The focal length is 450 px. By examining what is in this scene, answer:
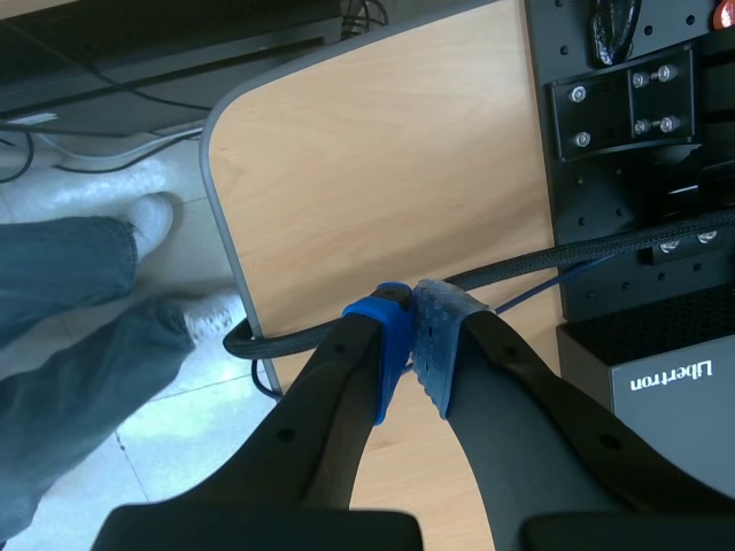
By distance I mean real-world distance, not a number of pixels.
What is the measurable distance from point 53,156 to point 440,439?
0.931 metres

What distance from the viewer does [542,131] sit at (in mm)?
317

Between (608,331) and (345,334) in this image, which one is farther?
(608,331)

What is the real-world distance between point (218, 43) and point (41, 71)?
16.6cm

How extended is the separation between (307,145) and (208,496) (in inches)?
10.90

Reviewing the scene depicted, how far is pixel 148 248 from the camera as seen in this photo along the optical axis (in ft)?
2.985

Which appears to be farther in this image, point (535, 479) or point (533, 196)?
point (533, 196)

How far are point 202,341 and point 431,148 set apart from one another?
85.5 centimetres

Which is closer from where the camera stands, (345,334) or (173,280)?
(345,334)

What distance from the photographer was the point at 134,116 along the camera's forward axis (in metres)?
0.662

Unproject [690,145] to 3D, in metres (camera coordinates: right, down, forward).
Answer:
(0.199, -0.087, 0.279)

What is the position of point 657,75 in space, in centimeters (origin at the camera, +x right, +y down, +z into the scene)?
(17.7, -12.9, 27.6)

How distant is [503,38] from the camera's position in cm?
29.8

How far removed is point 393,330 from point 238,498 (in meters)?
0.062

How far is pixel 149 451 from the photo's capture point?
1.098m

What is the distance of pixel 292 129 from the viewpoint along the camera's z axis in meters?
0.302

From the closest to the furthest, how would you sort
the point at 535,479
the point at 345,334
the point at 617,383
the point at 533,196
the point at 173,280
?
1. the point at 535,479
2. the point at 345,334
3. the point at 617,383
4. the point at 533,196
5. the point at 173,280

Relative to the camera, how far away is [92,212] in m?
0.917

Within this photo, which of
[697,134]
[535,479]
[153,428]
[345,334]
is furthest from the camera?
[153,428]

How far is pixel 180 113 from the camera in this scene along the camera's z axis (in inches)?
27.86

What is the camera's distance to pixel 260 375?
37.0cm

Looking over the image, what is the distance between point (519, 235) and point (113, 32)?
40.8 cm

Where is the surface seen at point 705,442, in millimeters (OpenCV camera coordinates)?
(233, 111, 311)
